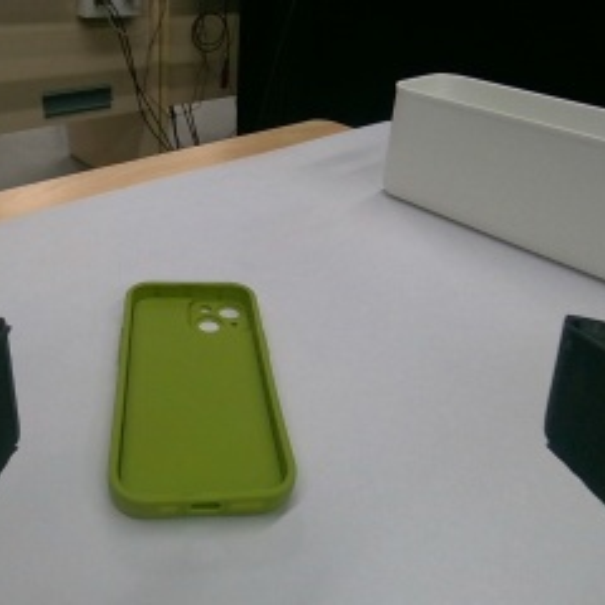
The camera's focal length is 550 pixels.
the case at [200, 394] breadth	75 mm.
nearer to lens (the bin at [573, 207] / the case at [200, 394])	The case.
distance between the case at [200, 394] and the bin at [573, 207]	301 mm.
